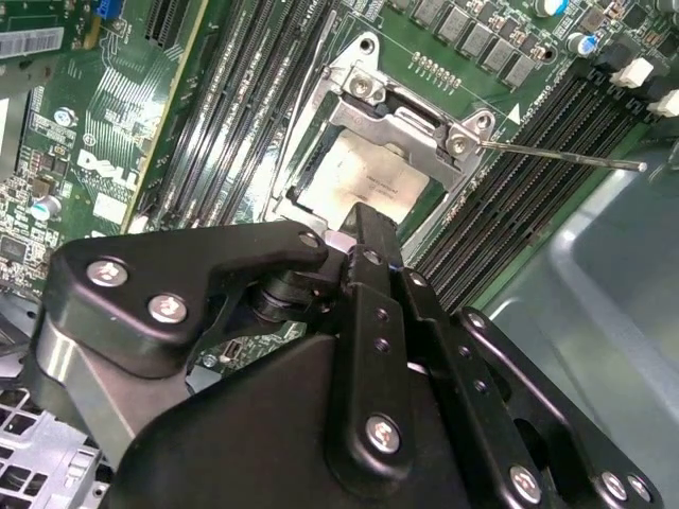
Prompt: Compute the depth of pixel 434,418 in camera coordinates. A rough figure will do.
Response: About 3 inches.

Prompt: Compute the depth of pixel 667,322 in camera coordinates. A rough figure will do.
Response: About 6 inches.

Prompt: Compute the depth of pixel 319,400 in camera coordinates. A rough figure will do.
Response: About 3 inches.

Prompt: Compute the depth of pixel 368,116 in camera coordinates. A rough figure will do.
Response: About 6 inches.

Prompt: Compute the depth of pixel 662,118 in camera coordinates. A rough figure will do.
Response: About 7 inches.

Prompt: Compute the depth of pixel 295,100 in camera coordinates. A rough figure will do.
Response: About 7 inches.

